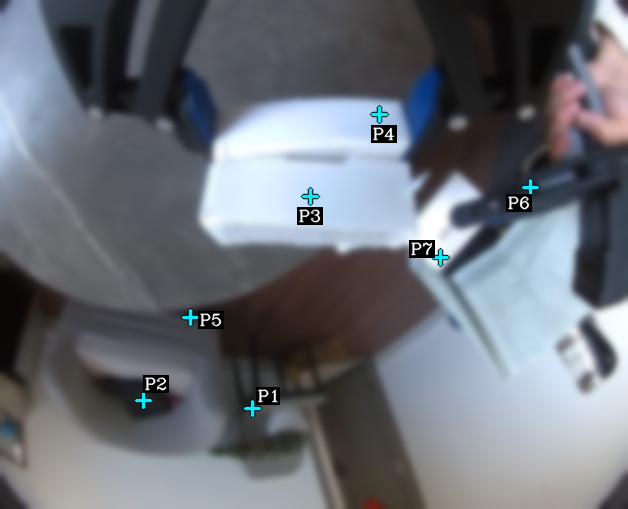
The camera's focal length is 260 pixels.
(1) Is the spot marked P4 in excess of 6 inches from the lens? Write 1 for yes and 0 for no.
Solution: 0
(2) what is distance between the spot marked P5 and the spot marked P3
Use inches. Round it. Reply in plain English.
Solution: The estimated distance from the spot marked P3 to the spot marked P5 is 41 inches.
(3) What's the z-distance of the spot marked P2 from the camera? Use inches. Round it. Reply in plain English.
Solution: The distance from the camera to the spot marked P2 is 31 inches.
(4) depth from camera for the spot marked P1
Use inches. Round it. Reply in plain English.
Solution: From the lens, the spot marked P1 is about 41 inches away.
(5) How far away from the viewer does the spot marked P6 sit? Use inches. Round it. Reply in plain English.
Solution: The spot marked P6 sits 4 inches from the camera.
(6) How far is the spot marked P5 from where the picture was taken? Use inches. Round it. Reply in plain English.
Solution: Along the camera's viewing axis, the spot marked P5 is 37 inches out.
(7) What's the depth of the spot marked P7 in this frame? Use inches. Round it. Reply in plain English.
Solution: The scene depth at the spot marked P7 is 8 inches.
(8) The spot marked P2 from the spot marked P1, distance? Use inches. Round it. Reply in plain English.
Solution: The spot marked P2 and the spot marked P1 sit about 20 inches from each other.
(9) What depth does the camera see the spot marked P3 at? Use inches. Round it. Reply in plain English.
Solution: The range from the camera to the spot marked P3 is 3 inches.
